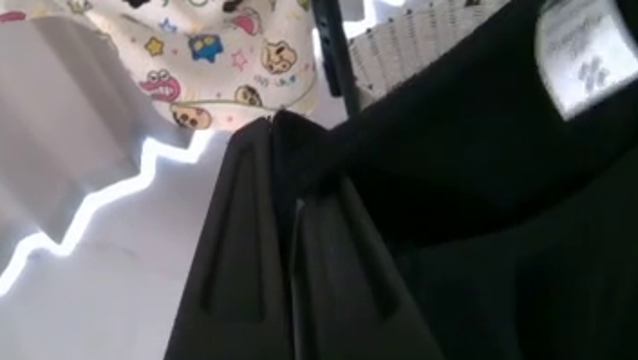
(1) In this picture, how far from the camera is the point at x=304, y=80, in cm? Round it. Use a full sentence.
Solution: The camera sees the point at x=304, y=80 at a depth of 66 centimetres.
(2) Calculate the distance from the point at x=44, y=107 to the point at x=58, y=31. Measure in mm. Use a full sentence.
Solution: The point at x=44, y=107 and the point at x=58, y=31 are 176 millimetres apart.
